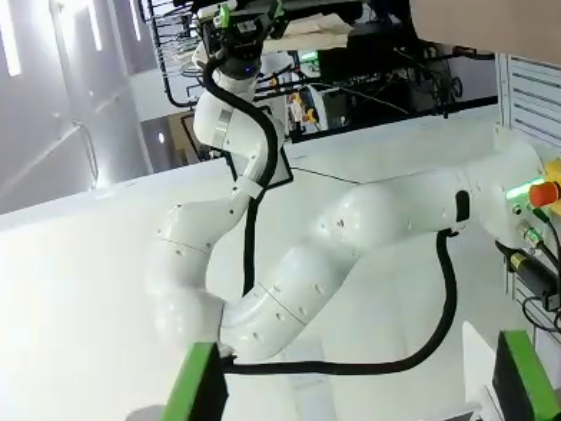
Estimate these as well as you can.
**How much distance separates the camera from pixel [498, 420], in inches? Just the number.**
41.4

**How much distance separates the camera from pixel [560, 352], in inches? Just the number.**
34.7

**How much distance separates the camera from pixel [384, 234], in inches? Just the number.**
29.8

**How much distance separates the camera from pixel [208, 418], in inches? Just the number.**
4.9

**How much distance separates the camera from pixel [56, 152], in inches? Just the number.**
139.5

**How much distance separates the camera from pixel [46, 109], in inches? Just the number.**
137.4

